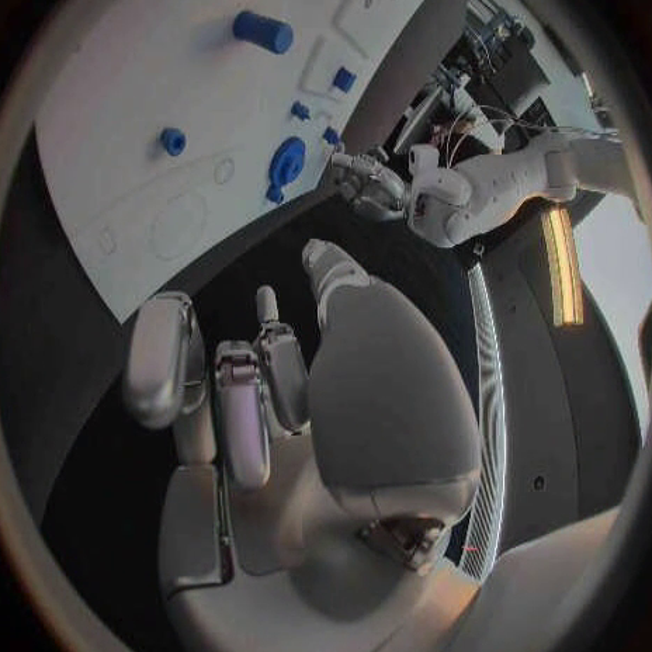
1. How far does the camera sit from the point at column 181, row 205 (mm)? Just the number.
128
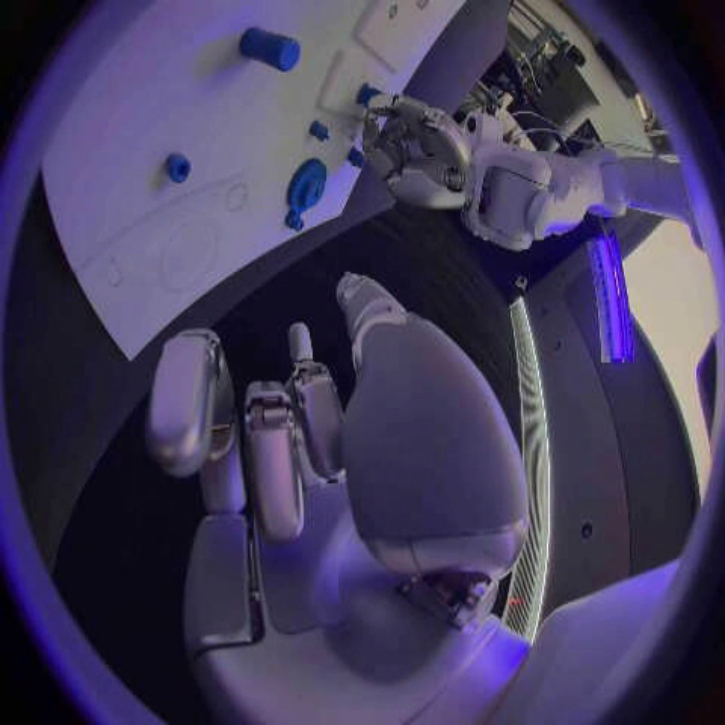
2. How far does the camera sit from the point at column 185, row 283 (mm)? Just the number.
154
